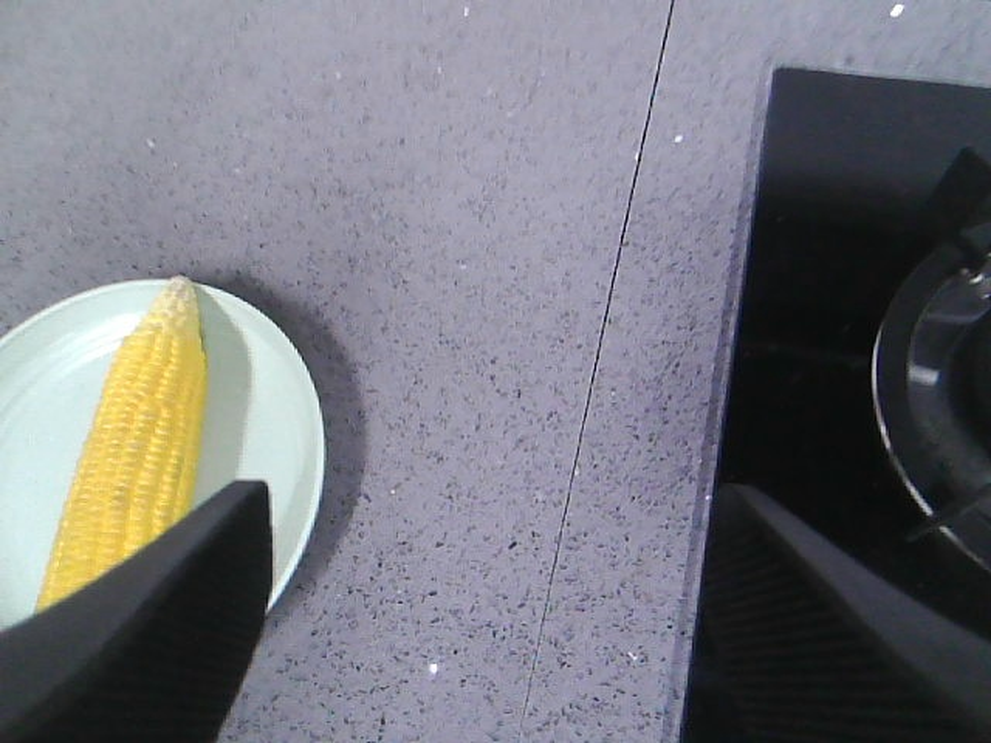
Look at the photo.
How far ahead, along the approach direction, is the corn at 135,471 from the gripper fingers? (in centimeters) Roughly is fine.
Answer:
18
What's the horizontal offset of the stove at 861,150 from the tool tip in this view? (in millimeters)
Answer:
189 to the right
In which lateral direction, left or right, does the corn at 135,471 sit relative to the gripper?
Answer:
left
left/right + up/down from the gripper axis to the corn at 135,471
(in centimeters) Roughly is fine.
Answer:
15 to the left, 9 down
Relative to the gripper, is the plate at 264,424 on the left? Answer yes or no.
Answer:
Yes
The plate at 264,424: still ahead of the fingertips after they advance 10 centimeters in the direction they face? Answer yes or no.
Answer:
Yes
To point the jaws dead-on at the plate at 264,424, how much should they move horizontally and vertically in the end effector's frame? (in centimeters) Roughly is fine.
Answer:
11 to the left, 9 down
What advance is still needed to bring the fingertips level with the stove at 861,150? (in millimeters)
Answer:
299
